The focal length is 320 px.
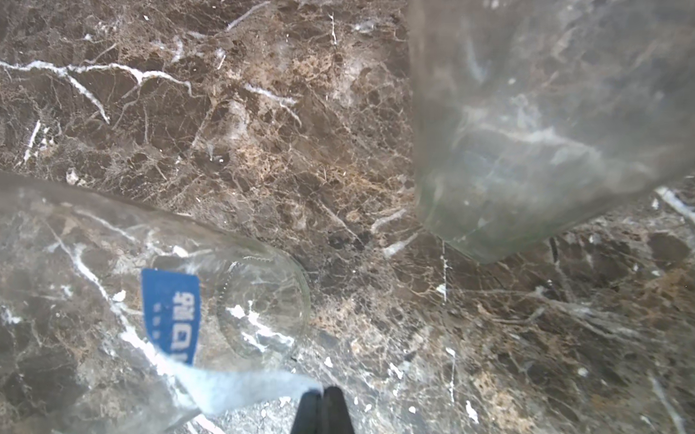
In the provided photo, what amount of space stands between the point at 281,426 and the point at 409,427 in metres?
0.076

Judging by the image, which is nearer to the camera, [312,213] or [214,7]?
[312,213]

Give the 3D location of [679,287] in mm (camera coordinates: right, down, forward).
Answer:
(159, 32, 169)

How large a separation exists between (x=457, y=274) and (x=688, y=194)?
115 mm

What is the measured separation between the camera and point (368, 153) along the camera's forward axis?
8.42 inches

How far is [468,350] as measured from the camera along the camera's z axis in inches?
7.06

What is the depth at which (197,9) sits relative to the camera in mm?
272

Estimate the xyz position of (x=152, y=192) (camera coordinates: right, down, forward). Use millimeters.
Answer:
(-156, -18, 243)

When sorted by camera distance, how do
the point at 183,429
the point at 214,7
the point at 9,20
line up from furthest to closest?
1. the point at 9,20
2. the point at 214,7
3. the point at 183,429

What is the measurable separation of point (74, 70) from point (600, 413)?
1.515 ft

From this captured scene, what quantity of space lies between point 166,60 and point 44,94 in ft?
0.471

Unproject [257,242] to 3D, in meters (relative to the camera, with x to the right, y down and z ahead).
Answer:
(-0.062, 0.017, 0.216)

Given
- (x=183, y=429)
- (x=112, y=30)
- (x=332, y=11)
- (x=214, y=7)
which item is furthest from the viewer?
(x=112, y=30)

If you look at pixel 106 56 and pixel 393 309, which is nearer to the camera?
pixel 393 309

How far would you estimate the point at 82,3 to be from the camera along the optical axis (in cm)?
30.8

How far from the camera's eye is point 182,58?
0.867 feet

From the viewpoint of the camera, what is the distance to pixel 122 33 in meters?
0.287

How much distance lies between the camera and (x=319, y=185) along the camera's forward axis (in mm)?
216

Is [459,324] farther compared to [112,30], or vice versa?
[112,30]

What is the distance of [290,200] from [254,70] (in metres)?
0.105

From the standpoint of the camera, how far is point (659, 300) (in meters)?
0.169

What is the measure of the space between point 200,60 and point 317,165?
141 mm

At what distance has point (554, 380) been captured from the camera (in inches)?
6.68
